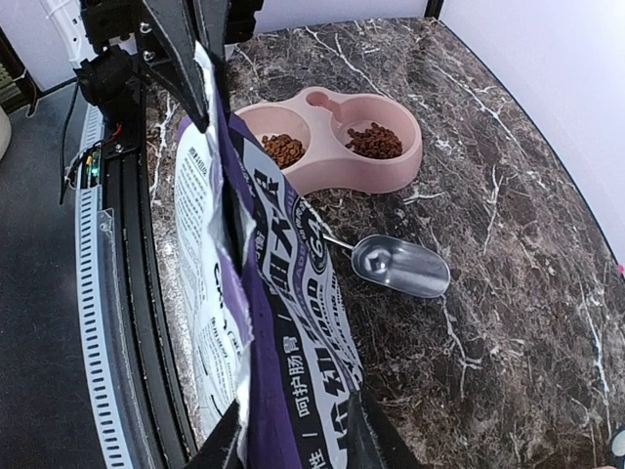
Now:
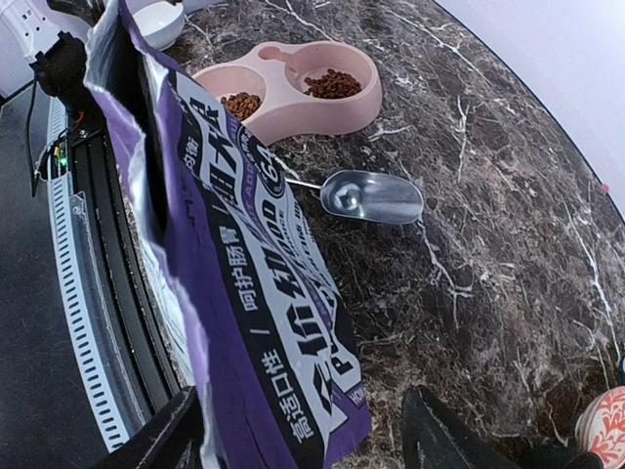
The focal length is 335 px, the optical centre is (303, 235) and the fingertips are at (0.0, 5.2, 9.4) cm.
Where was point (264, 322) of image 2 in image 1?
[313, 426]
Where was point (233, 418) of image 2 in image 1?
out of view
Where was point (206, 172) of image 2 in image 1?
[267, 263]
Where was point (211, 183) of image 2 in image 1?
[270, 274]
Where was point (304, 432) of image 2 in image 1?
out of view
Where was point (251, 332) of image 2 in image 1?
[303, 436]
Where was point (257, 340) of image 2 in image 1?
[307, 443]
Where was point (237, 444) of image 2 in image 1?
out of view
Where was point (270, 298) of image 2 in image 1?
[320, 401]
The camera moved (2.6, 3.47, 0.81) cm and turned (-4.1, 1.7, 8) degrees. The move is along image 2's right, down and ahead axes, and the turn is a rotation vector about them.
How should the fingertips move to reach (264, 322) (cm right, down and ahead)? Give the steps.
Match in image 1: (313, 426)
Lens distortion: too large to triangulate
Depth ≈ 12.1 cm
Right of the camera = (x - centre x) · depth / focal length = (264 - 303) · 12.1 / 335 = -1.4 cm
Down from the camera = (y - centre y) · depth / focal length = (322 - 235) · 12.1 / 335 = 3.1 cm
From the fingertips = (right, down, depth) - fingertips = (-1.4, 3.1, 12.1) - (0.0, 5.2, 9.4) = (-1.4, -2.1, 2.7) cm
If I closed now, would that point be between the fingertips? no
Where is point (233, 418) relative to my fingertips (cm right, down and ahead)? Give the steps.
Match in image 1: out of view, so can't triangulate
Depth ≈ 8.2 cm
Right of the camera ≈ -1.9 cm
Down from the camera ≈ 5.1 cm
From the fingertips = (right, down, depth) - fingertips = (-1.9, 5.1, 8.2) - (0.0, 5.2, 9.4) = (-1.9, -0.1, -1.2) cm
If I closed now, would that point be between the fingertips? yes
